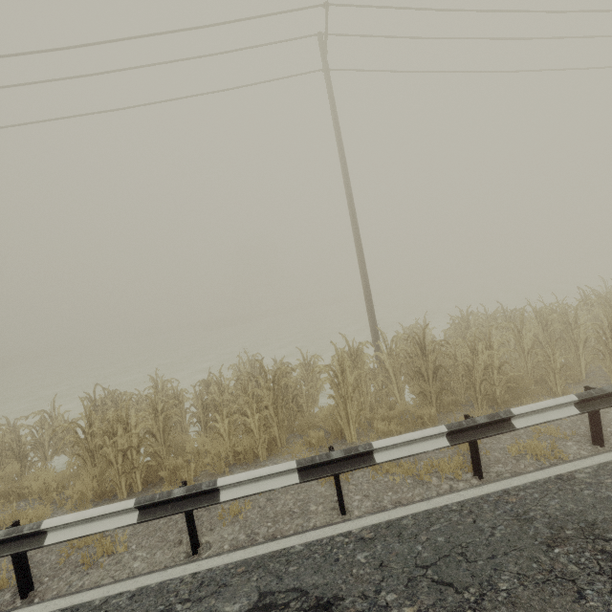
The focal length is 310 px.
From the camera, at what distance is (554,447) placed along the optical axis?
4.75 m

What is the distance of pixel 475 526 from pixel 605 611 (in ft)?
3.73

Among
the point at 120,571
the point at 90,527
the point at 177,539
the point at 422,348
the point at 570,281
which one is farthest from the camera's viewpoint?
the point at 570,281

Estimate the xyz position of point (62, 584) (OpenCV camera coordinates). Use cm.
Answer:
(-305, 349, 384)

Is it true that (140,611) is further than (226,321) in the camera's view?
No

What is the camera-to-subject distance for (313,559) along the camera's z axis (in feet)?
11.1

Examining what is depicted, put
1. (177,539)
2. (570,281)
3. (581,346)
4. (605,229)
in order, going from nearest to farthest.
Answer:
(177,539), (581,346), (570,281), (605,229)

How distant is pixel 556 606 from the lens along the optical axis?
247 centimetres

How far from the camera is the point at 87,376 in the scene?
2797 centimetres

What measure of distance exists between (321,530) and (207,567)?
138cm

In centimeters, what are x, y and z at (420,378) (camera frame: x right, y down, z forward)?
(251, 158, 671)

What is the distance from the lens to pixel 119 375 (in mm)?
25141

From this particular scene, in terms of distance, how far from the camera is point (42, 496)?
6.05m

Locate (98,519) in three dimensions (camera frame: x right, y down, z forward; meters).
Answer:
(-2.49, 2.57, 3.68)

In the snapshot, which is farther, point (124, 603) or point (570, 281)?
point (570, 281)

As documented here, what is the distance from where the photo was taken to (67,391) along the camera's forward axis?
2186cm

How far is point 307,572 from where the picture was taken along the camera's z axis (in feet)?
10.6

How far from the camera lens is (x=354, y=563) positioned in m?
3.23

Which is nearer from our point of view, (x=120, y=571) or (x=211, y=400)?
(x=120, y=571)
